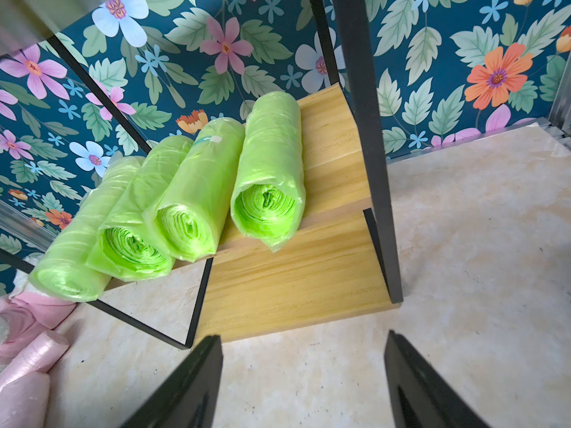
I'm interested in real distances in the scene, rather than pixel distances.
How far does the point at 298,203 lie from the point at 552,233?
1.034ft

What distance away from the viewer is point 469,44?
1.091 feet

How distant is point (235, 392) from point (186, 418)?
265 mm

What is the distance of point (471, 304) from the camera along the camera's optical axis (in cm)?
25.3

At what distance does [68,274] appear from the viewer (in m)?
0.191

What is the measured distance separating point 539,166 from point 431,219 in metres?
0.161

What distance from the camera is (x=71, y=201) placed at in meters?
0.622

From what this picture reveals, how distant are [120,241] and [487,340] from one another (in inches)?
13.23

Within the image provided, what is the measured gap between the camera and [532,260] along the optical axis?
0.836 feet

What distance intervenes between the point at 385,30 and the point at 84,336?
68.9 centimetres

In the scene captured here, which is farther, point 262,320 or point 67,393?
point 67,393

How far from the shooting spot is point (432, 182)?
1.219ft

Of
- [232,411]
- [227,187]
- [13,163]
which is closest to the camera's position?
[227,187]

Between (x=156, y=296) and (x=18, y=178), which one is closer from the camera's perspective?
(x=156, y=296)

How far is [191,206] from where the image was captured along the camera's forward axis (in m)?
0.161

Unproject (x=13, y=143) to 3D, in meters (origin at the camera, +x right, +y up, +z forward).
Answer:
(-0.543, 0.133, 0.513)

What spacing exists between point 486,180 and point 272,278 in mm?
336

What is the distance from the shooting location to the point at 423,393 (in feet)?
0.239

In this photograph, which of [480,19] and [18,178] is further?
[18,178]

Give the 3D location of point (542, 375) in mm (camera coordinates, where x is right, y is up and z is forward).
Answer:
(221, -130, 201)

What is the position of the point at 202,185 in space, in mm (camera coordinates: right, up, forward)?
(-58, 20, 176)

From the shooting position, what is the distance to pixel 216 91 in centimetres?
41.3

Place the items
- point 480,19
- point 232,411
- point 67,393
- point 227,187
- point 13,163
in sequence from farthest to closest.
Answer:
1. point 13,163
2. point 67,393
3. point 480,19
4. point 232,411
5. point 227,187
